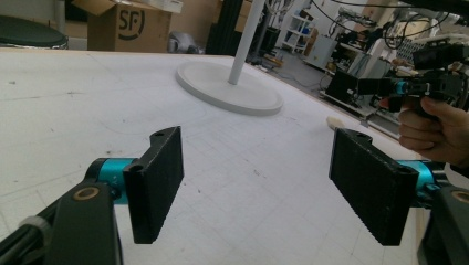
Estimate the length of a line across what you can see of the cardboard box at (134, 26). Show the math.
Actual size ≈ 55.8 cm
Edges: (88, 25), (168, 27)
Apparent size = √((168 - 88)² + (27 - 25)²) = 80 px
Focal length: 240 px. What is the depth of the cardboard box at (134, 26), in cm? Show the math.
Distance = focal length · actual size / apparent size = 240 · 55.8 / 80 = 167.4 cm
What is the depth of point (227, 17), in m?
1.44
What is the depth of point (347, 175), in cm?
9.4
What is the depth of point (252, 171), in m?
0.26
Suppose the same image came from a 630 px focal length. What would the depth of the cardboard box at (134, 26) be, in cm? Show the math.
Distance = focal length · actual size / apparent size = 630 · 55.8 / 80 = 439.4 cm
